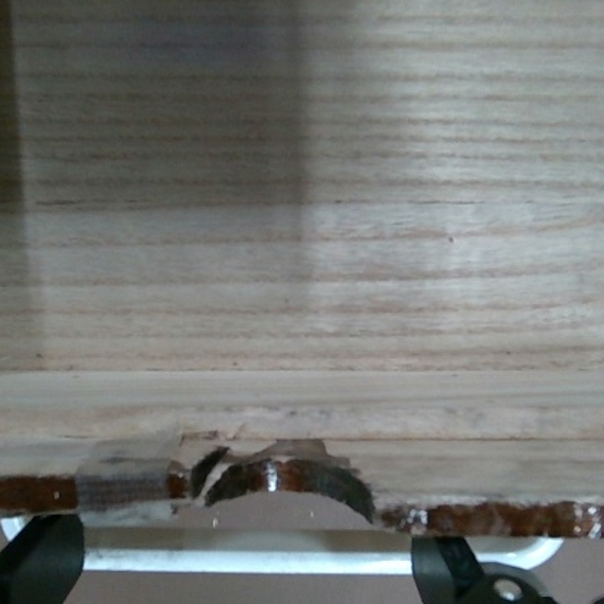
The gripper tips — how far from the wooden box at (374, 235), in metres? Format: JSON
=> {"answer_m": 0.101}
